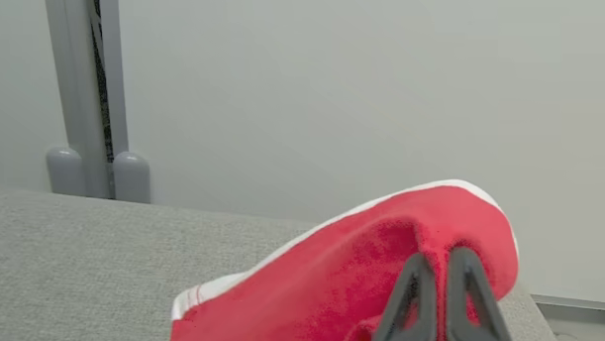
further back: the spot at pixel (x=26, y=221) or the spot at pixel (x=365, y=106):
spot at pixel (x=365, y=106)
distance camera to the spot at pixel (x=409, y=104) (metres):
0.59
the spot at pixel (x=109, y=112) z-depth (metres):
0.65
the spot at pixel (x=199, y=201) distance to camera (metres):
0.71
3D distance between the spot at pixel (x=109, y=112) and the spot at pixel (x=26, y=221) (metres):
0.29
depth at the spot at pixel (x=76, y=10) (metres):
0.57
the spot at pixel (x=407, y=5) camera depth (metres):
0.53
